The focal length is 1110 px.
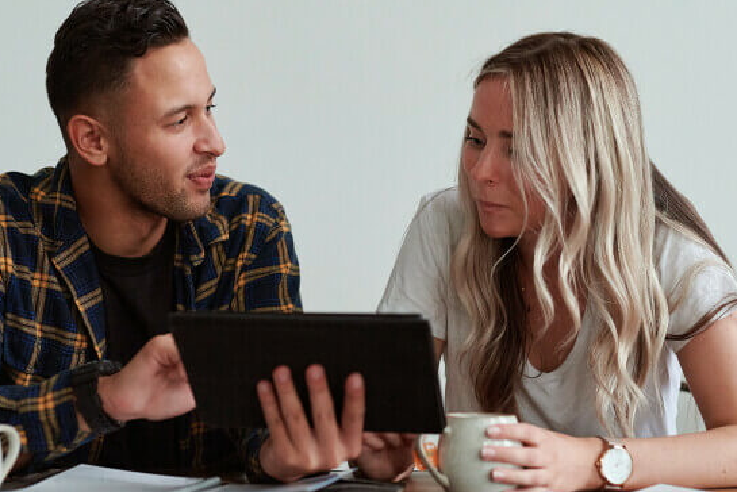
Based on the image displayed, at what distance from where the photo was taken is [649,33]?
344 centimetres

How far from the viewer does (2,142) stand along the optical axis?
10.8ft

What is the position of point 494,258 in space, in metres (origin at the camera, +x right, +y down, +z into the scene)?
(0.21, 0.02, 1.83)

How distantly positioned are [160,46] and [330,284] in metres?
1.59

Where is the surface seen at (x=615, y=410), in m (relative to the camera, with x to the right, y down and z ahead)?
(0.37, 0.25, 1.68)

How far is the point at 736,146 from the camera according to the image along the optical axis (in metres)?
3.46

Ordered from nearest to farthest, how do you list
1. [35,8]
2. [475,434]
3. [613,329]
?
[475,434] < [613,329] < [35,8]

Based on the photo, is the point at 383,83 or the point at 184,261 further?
the point at 383,83

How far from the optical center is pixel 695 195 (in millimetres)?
3464

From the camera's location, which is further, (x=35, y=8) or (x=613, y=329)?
(x=35, y=8)

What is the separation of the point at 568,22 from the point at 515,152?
1.85 m

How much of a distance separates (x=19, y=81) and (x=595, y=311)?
217cm

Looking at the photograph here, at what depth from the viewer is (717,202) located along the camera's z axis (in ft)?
11.4

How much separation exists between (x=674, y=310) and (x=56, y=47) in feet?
3.87

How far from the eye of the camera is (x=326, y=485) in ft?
4.20

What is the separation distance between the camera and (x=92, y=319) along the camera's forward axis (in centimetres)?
178

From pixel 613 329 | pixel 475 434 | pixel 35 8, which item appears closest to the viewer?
pixel 475 434

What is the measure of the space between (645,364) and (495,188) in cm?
35

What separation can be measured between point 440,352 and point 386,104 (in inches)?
61.8

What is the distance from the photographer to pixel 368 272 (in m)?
3.38

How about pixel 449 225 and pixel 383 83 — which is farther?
pixel 383 83

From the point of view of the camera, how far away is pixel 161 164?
184 centimetres

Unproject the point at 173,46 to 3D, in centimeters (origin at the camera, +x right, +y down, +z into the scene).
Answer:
(-33, -34, 190)
